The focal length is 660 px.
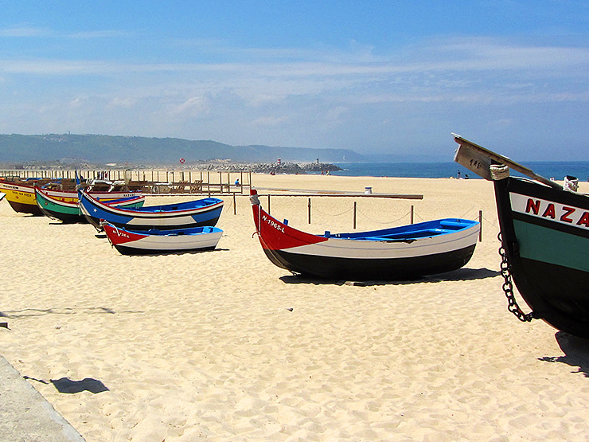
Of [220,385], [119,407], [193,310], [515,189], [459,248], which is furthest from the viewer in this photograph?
[459,248]

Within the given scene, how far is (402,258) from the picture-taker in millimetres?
12071

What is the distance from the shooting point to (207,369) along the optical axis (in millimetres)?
6380

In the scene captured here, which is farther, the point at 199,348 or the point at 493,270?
the point at 493,270

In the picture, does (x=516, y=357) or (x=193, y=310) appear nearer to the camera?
(x=516, y=357)

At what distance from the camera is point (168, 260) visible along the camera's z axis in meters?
14.5

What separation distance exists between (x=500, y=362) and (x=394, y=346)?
3.65ft

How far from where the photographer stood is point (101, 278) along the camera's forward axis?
11.9 metres

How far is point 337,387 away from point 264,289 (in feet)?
17.2

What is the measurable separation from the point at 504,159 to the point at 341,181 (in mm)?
60526

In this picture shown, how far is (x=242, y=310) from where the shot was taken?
9434 millimetres

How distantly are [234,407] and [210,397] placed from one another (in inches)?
11.8

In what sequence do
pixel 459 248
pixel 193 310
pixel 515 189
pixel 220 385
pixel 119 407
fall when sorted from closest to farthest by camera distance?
pixel 119 407 → pixel 220 385 → pixel 515 189 → pixel 193 310 → pixel 459 248

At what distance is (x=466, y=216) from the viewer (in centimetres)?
2869

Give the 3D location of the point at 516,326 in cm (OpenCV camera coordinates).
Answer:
(281, 133, 889)

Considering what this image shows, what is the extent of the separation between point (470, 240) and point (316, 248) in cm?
310

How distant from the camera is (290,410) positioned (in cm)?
539

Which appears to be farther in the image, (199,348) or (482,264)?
(482,264)

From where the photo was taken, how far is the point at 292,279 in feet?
40.3

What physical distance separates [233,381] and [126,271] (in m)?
7.40

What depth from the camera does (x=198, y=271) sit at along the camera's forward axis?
42.7 feet

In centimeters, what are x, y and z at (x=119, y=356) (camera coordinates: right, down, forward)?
(-176, 136, 660)

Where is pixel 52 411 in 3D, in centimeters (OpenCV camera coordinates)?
(-149, 117, 400)
